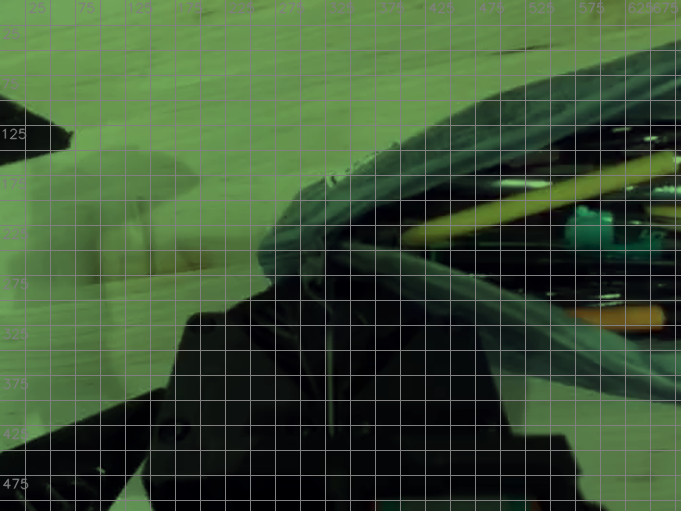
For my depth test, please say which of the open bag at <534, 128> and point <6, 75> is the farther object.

Point <6, 75>

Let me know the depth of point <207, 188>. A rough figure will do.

Approximately 28cm

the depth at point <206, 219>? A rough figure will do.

Approximately 28cm

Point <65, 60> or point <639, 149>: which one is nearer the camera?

Point <639, 149>

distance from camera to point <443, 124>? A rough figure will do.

Approximately 20cm

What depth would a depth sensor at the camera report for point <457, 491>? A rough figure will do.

Approximately 10cm

